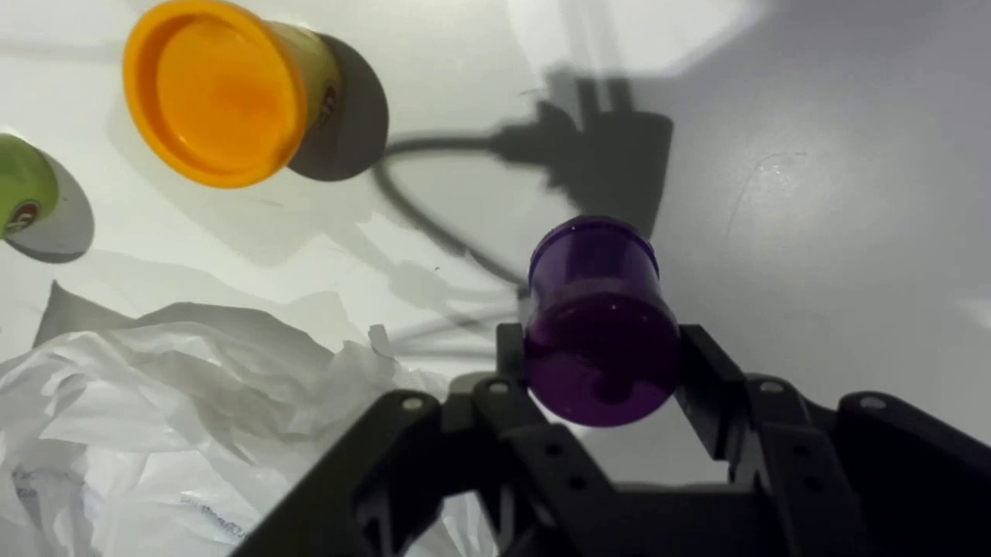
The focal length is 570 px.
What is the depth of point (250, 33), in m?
0.152
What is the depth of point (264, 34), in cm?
15.2
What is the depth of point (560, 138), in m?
0.207
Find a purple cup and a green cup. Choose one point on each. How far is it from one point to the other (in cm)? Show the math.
Purple cup: pixel (600, 302), depth ≈ 14.4 cm
Green cup: pixel (27, 174), depth ≈ 22.5 cm
Offset in the image plane ≈ 21.7 cm
Depth offset = 22.5 − 14.4 = 8.1 cm
Distance = √(offset in the image plane² + depth offset²) = √(21.7² + 8.1²) = 23.2 cm
